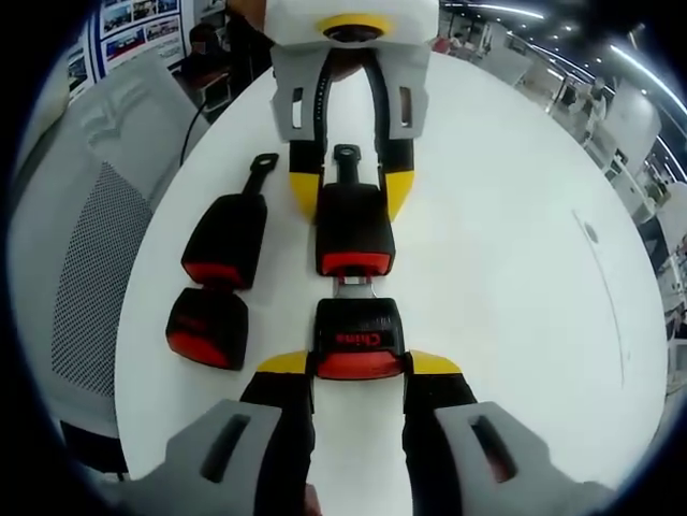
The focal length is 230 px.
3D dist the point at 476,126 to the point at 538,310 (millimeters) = 342
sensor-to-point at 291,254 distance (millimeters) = 167
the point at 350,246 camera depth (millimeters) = 139
